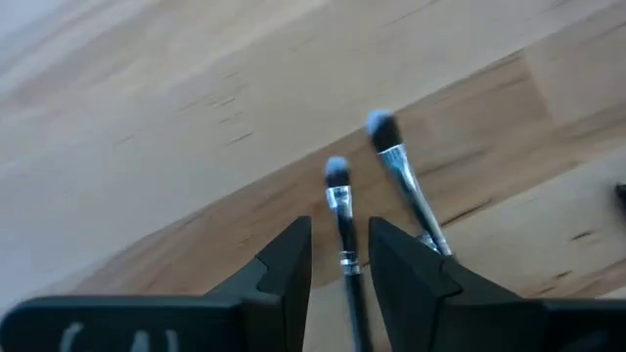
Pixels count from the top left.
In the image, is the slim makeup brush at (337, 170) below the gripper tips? no
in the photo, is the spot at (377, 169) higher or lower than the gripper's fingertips higher
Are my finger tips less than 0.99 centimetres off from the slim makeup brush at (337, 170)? no
